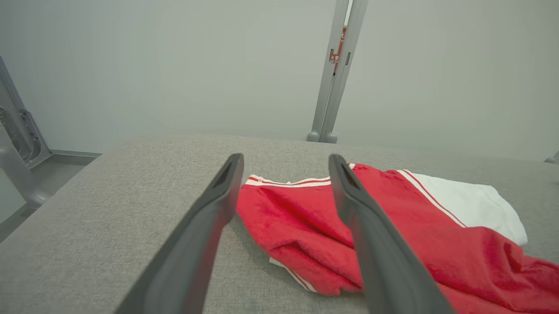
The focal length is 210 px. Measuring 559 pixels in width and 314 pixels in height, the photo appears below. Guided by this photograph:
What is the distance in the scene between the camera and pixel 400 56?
0.606 meters

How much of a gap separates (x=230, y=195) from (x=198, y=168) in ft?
0.807

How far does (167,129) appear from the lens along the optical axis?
71.9cm

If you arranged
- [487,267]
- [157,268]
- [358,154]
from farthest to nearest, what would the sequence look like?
[358,154], [487,267], [157,268]

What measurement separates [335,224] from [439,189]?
20.1cm

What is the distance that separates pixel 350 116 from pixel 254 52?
364 millimetres

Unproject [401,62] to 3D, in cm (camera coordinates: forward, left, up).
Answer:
(61.5, -35.8, 25.6)

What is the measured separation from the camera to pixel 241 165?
99mm

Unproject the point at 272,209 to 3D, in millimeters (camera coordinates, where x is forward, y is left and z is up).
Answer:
(204, 6, -58)

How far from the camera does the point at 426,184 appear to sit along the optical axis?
30.3 centimetres

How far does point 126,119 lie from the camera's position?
2.300ft

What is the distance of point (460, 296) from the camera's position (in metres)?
0.162

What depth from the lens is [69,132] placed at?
72.2cm

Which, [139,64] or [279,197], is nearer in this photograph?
[279,197]

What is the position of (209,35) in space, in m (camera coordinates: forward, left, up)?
(0.575, 0.189, 0.311)

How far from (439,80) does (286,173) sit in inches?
24.95

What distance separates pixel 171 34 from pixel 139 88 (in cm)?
19.9

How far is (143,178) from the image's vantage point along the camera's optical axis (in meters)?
0.286

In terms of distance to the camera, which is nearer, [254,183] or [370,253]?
[370,253]

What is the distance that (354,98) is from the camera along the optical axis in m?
0.671

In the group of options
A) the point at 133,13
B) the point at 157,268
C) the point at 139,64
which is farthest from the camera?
the point at 139,64

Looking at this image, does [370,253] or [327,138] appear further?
[327,138]

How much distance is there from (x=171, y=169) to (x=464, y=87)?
84.7 centimetres
